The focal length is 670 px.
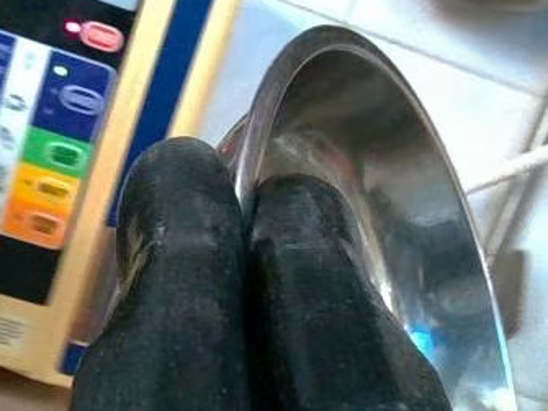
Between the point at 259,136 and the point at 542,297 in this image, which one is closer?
the point at 259,136

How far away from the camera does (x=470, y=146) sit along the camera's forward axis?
1.807 ft

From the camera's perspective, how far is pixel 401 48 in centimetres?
52.1

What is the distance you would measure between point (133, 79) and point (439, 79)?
0.297 m

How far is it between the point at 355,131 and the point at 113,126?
14.9cm

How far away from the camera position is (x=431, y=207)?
0.240m

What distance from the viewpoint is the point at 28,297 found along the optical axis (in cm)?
33.0

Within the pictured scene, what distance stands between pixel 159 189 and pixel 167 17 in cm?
24.5

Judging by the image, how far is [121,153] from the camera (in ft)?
1.062

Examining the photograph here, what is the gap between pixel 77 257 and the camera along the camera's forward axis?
0.332 m

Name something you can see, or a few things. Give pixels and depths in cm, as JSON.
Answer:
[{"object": "steel bowl", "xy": [393, 256], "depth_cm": 24.3}]

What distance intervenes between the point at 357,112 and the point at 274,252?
0.137 metres

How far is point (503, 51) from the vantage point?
534mm

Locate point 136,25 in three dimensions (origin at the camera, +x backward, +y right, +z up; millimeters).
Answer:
(-310, -67, 88)

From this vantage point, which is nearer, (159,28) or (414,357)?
(414,357)

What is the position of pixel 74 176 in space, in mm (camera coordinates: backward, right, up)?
(-320, -101, 15)

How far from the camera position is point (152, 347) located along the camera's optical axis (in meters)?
0.061

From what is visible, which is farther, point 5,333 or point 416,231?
point 5,333
